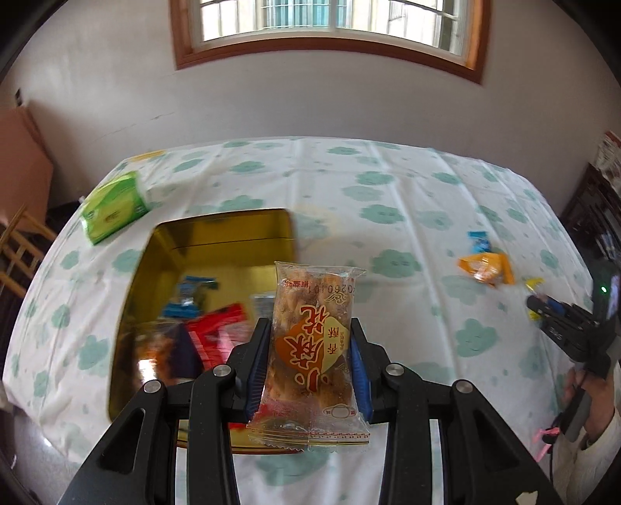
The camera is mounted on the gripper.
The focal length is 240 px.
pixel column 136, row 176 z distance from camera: 33.2 cm
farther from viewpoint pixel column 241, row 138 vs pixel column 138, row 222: Pixel column 241, row 138
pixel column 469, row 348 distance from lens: 20.8 cm
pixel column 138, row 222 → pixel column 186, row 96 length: 102.4 cm
